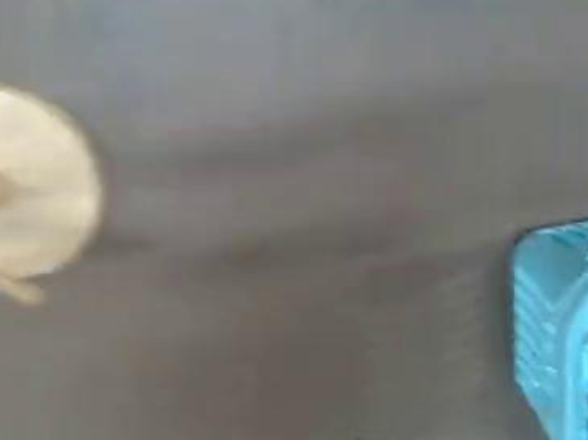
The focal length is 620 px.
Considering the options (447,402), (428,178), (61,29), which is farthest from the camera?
(447,402)

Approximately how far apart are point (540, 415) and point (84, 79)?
16.96 inches

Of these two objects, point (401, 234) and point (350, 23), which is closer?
point (350, 23)

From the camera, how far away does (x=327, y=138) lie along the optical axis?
484mm

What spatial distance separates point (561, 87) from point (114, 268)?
14.92 inches

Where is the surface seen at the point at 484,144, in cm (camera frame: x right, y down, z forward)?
(14.9, -5.8, 49.0)

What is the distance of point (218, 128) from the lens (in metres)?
0.479

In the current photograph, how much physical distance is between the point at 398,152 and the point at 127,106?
0.210m

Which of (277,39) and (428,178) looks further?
(428,178)

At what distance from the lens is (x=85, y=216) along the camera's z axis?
0.478 m

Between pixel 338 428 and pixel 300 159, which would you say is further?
pixel 338 428

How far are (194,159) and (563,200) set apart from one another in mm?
298

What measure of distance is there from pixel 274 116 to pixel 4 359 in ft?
1.022

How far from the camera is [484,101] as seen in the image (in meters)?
0.482

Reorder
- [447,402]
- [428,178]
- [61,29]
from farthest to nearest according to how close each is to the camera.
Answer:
[447,402] > [428,178] > [61,29]

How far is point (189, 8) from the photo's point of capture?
0.455m

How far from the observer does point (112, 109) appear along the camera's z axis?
0.471 metres

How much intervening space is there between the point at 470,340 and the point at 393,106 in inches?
8.44

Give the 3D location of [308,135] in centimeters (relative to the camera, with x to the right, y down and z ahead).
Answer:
(1.1, -6.4, 48.3)

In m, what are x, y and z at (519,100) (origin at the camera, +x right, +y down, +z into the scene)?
(0.173, -0.091, 0.482)

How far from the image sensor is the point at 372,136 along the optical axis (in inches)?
19.10

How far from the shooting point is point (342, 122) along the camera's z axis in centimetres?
48.2

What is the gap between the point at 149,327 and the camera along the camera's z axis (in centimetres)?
52.0
